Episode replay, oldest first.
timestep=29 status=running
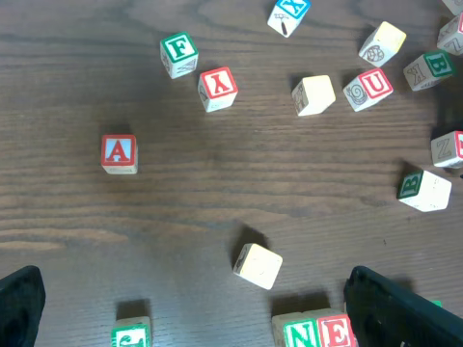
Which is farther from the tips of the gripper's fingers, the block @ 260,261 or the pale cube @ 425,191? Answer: The pale cube
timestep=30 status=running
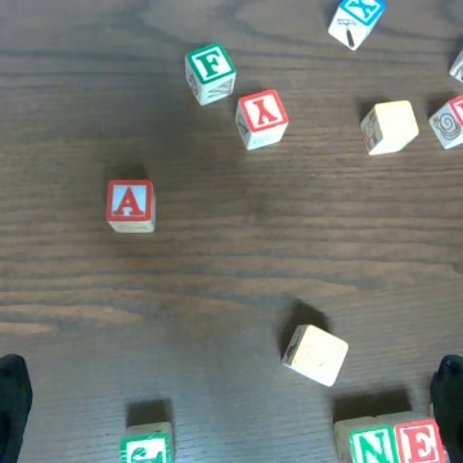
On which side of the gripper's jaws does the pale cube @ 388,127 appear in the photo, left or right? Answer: Right
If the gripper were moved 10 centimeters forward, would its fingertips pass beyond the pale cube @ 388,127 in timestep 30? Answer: No
